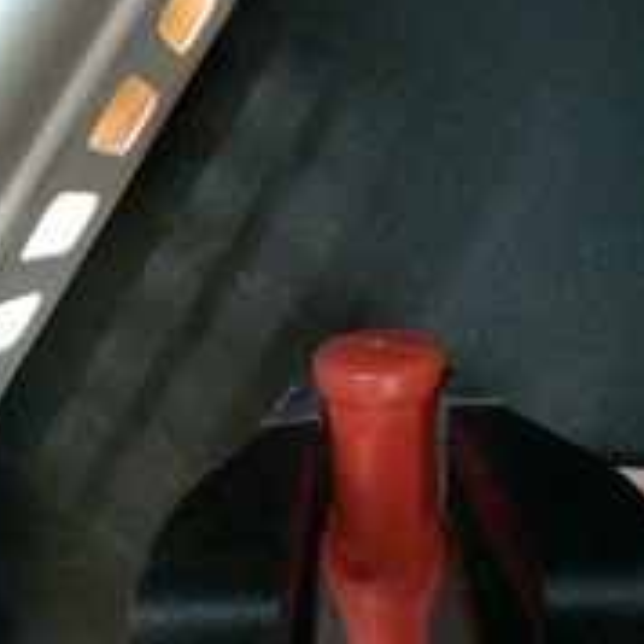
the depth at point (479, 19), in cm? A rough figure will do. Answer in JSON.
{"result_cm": 16}
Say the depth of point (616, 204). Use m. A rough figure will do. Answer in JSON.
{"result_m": 0.16}
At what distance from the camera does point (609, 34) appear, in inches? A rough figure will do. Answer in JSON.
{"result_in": 6}
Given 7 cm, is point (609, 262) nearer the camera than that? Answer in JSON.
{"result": false}
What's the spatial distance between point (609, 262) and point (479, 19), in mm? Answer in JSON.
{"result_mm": 66}
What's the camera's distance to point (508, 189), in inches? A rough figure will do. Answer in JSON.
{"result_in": 6}
